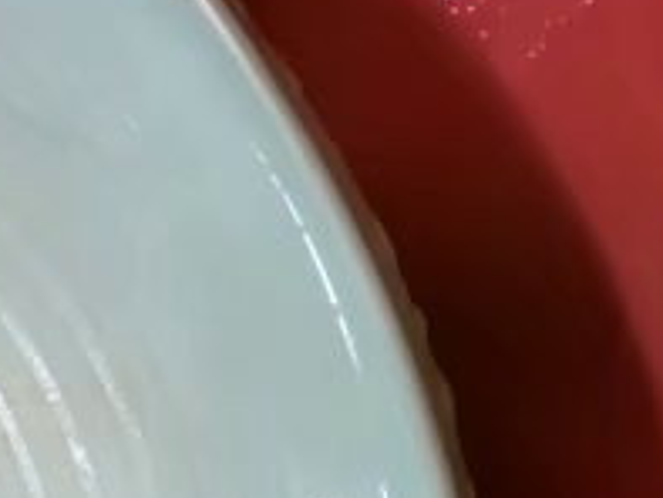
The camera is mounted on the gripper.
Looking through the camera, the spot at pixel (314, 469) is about 10.4 centimeters away.
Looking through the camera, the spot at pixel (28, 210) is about 11.3 centimeters away.
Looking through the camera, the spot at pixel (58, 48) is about 10.7 centimeters away.
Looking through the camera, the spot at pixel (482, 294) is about 9.4 centimeters away.
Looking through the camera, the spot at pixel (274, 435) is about 10.6 centimeters away.
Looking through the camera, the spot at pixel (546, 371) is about 9.3 centimeters away.
